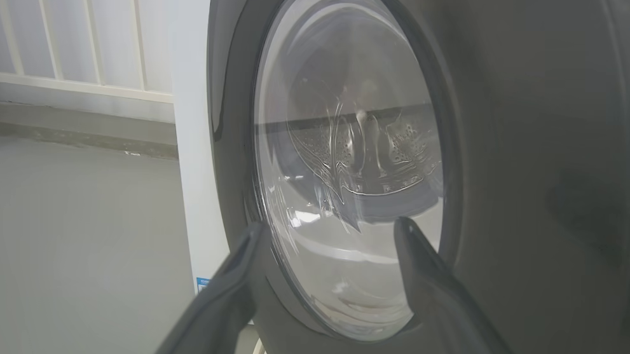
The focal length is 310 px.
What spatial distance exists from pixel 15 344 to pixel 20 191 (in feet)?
1.90

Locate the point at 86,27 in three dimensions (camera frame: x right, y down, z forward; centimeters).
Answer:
(-75.4, -49.6, 106.0)

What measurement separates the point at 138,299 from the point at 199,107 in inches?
18.86

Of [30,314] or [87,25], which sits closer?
[30,314]

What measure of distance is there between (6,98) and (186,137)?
52.17 inches

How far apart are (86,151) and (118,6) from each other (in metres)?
0.54

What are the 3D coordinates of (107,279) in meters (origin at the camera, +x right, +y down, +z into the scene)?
(-0.454, 0.226, 0.721)

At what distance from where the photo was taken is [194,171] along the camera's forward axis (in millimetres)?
474

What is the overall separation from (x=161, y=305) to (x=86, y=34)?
37.56 inches

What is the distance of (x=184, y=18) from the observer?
37.6cm

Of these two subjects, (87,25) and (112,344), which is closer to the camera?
(112,344)

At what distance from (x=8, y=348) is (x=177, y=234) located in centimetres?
37.9

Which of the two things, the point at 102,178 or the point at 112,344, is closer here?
the point at 112,344

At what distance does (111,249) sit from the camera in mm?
803

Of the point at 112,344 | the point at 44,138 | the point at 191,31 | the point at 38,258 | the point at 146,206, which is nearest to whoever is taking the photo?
the point at 191,31

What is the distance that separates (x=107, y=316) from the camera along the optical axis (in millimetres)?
639

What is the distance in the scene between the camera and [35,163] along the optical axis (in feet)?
3.64

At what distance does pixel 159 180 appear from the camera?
1.09m

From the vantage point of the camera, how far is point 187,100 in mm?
424

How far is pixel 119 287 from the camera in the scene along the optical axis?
2.310ft

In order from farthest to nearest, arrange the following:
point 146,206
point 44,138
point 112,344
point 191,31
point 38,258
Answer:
point 44,138 → point 146,206 → point 38,258 → point 112,344 → point 191,31

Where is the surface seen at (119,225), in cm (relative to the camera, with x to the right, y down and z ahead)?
(-52.4, 12.9, 88.1)

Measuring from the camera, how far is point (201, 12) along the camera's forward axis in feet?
1.21
